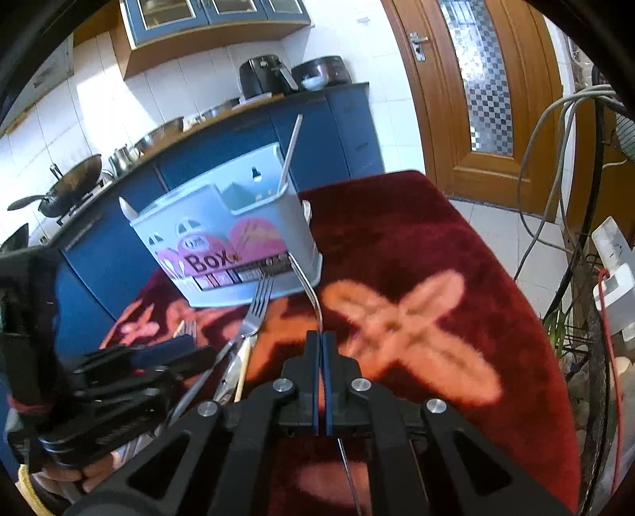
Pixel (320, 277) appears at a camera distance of 26.3 cm.
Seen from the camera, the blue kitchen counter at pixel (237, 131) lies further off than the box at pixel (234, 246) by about 48.7 cm.
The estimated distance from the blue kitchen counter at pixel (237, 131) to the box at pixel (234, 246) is 70.9 cm.
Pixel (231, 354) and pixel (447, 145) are 146.4 cm apart.
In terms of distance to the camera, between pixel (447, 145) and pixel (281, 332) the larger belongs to pixel (447, 145).
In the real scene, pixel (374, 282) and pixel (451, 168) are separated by 136.7 cm, point to point.
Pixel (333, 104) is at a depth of 99.9 cm.
